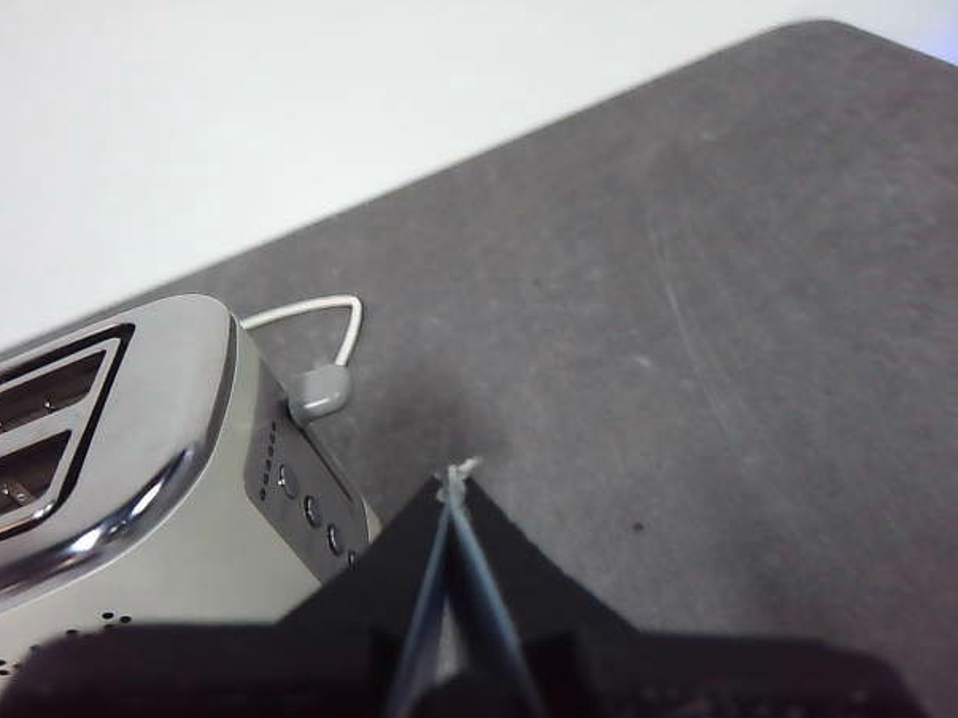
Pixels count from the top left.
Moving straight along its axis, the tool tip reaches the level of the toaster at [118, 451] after 102 millimeters.
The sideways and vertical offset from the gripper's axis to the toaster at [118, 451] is 117 millimeters left and 48 millimeters down.
